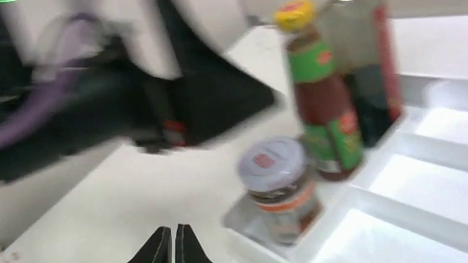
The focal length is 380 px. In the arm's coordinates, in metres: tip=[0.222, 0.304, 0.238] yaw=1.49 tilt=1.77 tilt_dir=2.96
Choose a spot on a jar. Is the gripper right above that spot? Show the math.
Jar: at (276, 185)
Going straight down, the gripper lands: below the image
Gap right in the image ≈ 0.031 m
Gap up in the image ≈ 0.150 m
Image right, in the arm's axes = (cos(yaw), sin(yaw)) = (cos(1.49), sin(1.49)) = (0.081, 0.997)
Image up, in the arm's axes = (-sin(yaw), cos(yaw)) = (-0.997, 0.081)
Move = gap right * image right + gap up * image up = 0.031 * (0.081, 0.997) + 0.150 * (-0.997, 0.081) = (-0.147, 0.043) m
Target = tip + move = (0.222, 0.304) + (-0.147, 0.043) = (0.075, 0.347) m
Length of the move = sqrt((-0.147)^2 + 0.043^2) = 0.153 m
Lined up (within 0.02 m)? 0.153 >= 0.02, so no
